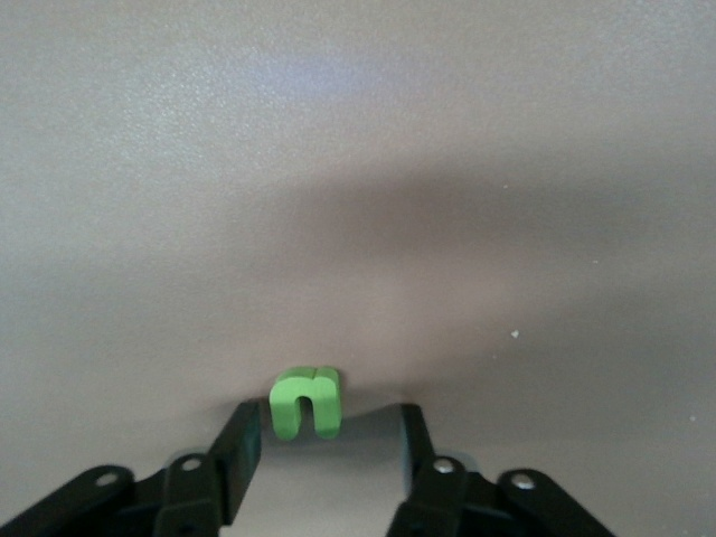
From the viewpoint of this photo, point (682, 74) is 125 mm away.
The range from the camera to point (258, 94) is 130 mm.
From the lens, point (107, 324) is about 150 mm away.
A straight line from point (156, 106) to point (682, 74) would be 157 mm long.
